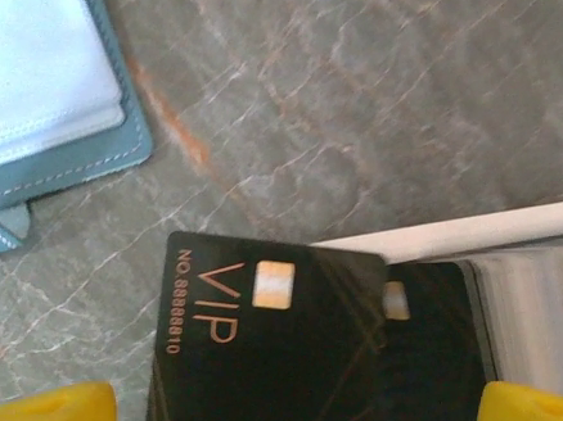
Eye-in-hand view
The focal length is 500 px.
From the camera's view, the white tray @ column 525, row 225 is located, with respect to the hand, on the right.
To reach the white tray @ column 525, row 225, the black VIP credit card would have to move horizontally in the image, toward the right.
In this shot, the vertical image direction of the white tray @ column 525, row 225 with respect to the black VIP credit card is up.
